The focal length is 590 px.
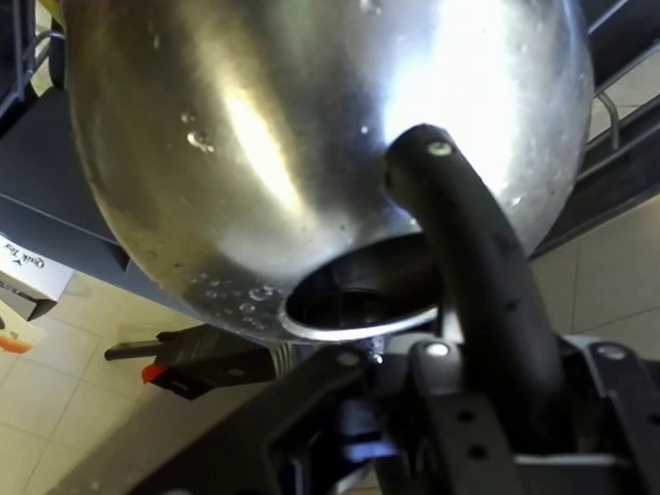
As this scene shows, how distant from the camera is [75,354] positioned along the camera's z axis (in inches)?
42.40

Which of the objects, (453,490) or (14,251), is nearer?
(453,490)

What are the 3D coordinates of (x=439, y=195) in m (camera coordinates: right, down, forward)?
(0.024, -0.012, 0.130)

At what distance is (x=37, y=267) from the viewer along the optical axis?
1.937 feet

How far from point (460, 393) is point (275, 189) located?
7.6 centimetres

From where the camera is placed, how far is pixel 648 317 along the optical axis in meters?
0.40

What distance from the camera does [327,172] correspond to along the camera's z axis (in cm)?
15.4

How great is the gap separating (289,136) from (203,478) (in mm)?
88

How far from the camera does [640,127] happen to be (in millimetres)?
296

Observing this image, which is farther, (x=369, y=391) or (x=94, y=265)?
(x=94, y=265)

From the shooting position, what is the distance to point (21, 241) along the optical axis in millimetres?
406

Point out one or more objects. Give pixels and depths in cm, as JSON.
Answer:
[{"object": "silver kettle", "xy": [321, 109], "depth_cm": 14.9}]

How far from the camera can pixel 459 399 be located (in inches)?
3.98

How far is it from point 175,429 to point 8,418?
274mm

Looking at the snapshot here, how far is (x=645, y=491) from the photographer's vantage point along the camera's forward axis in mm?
76

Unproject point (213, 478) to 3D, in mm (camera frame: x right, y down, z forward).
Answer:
(-17, 35, 89)

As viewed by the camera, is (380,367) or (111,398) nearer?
(380,367)

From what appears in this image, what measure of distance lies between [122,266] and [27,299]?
0.25 meters
